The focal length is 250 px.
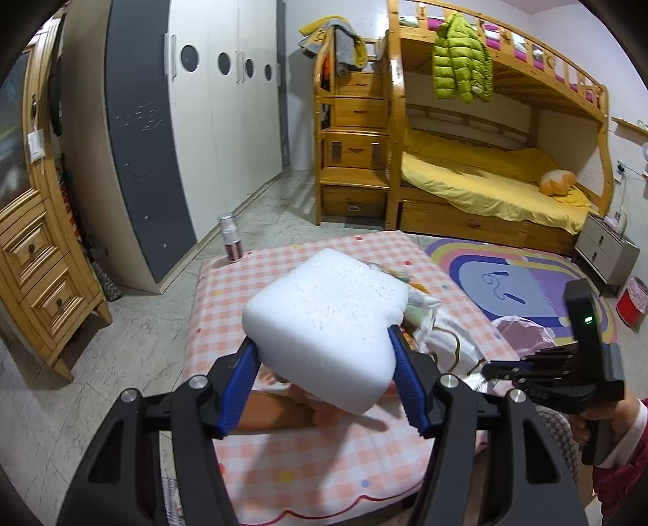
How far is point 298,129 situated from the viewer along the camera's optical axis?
2.455 m

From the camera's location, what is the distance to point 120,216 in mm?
772

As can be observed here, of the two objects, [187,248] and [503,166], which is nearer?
[187,248]

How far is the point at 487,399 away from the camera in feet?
0.215

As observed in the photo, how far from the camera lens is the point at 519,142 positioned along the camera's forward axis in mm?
1957

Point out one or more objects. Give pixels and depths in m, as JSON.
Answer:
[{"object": "big white foam block", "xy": [324, 328], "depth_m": 0.100}, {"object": "table", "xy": [308, 478], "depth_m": 0.182}]

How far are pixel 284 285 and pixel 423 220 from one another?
1.448m

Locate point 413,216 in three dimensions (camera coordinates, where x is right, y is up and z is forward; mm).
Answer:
(532, 340, 1385)

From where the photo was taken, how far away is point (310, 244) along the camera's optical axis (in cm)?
53.0

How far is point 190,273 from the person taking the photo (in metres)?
1.169

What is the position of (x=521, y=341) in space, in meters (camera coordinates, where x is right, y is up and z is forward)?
(0.559, -0.191, 0.522)

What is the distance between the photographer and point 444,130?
84.75 inches

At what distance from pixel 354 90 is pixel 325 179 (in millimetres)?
1186

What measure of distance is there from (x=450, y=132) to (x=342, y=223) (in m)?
1.846

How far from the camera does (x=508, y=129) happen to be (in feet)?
6.300

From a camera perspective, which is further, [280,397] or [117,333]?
[117,333]

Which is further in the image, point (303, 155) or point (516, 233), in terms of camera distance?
point (303, 155)

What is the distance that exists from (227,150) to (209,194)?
35.3cm
